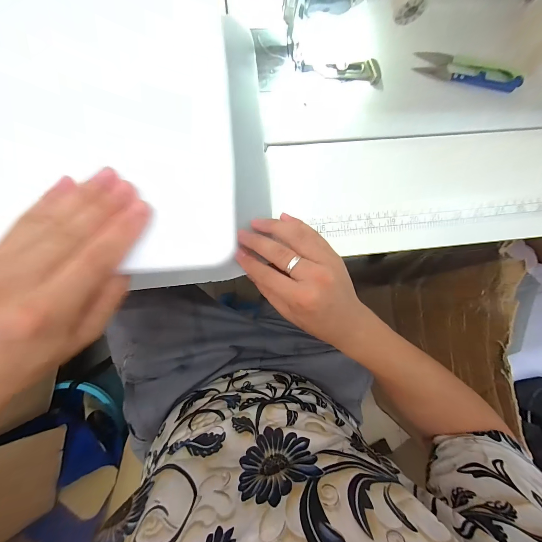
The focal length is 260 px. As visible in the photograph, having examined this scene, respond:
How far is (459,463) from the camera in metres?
0.235

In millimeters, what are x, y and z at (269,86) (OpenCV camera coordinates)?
(-2, -188, 259)

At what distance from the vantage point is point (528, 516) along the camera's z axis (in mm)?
187

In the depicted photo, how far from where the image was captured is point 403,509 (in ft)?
0.625

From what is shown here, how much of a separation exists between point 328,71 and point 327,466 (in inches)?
14.70

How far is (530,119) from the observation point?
28.8 cm

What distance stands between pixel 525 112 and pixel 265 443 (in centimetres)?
45.4

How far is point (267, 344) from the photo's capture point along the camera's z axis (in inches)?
15.94

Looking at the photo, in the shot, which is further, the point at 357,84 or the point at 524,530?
the point at 357,84

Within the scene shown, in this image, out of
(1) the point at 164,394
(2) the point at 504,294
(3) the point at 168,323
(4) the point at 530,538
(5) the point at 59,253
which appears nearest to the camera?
(5) the point at 59,253

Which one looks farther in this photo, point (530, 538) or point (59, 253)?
point (530, 538)

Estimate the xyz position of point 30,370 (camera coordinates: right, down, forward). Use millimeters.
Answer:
(-138, 57, 147)

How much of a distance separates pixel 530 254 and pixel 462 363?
45.7cm

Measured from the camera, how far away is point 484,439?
252 mm

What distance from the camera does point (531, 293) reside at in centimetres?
65.4

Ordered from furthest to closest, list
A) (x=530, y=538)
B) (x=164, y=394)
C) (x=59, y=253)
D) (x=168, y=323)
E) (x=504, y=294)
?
(x=504, y=294), (x=168, y=323), (x=164, y=394), (x=530, y=538), (x=59, y=253)

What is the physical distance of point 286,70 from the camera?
26.2 cm

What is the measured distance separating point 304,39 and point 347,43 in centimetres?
4.5

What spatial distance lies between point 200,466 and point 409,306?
1.852ft

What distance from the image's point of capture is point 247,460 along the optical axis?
24.1cm

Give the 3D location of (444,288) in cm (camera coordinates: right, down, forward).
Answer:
(35.4, 3.6, 52.1)

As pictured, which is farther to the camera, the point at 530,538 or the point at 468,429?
the point at 468,429

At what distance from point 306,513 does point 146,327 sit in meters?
0.294
